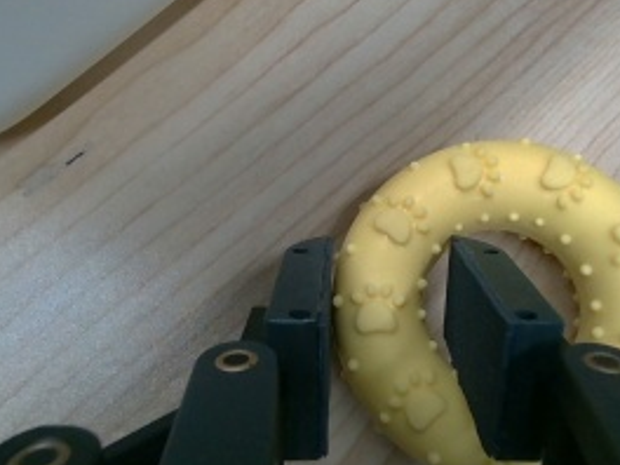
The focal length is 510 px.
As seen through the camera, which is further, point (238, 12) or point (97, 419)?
point (238, 12)

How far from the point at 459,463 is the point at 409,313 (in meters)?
0.026

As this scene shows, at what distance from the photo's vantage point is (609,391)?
0.195ft

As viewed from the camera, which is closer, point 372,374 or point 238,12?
point 372,374

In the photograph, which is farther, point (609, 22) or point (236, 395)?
point (609, 22)

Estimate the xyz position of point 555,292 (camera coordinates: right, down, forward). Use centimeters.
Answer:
(4.8, 1.2, 9.7)

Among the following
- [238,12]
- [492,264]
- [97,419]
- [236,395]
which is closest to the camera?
[236,395]

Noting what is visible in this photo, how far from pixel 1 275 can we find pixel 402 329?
0.309ft

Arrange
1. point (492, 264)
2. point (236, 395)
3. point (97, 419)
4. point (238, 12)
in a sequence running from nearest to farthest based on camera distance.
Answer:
point (236, 395) < point (492, 264) < point (97, 419) < point (238, 12)

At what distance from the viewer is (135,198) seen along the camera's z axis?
4.88 inches

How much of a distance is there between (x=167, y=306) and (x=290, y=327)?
55mm

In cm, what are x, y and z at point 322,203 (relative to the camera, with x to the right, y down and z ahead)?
(0.3, -0.7, 12.2)

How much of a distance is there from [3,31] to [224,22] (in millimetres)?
51

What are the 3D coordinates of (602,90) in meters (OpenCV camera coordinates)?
(0.074, -0.036, 0.125)

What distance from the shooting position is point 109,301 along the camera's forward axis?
11.9cm

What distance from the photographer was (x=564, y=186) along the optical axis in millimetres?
88

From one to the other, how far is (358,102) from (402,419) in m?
0.077

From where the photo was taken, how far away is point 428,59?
0.424 feet

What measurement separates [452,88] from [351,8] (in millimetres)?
34

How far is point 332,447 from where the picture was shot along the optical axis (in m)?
0.108

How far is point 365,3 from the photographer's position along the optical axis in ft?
0.438

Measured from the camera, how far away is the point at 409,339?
0.086m

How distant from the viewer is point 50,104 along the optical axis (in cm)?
13.0
